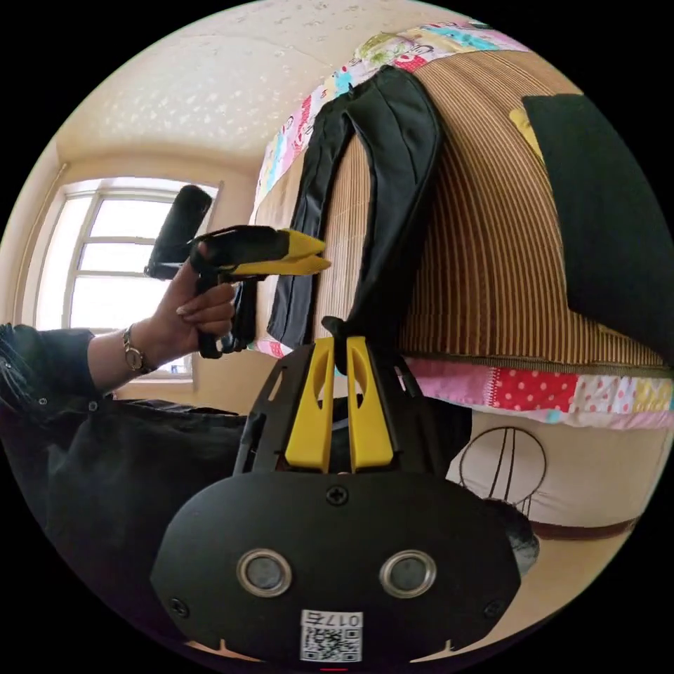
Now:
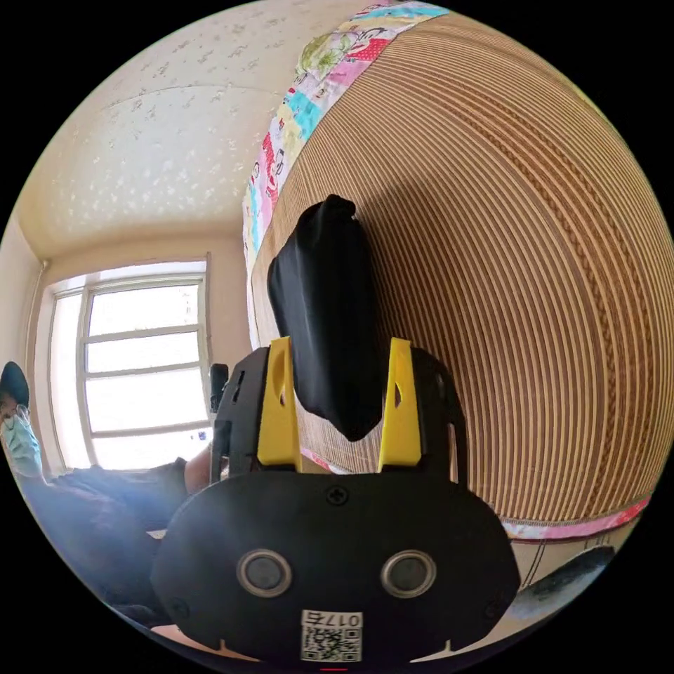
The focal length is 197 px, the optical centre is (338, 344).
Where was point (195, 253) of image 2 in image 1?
[210, 178]
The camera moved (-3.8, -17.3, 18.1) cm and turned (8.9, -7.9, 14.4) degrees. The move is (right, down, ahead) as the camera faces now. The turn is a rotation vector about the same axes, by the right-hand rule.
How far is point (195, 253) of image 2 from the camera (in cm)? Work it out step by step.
In image 1: (210, 178)
Lens distortion: too large to triangulate
Depth ~ 125.9 cm
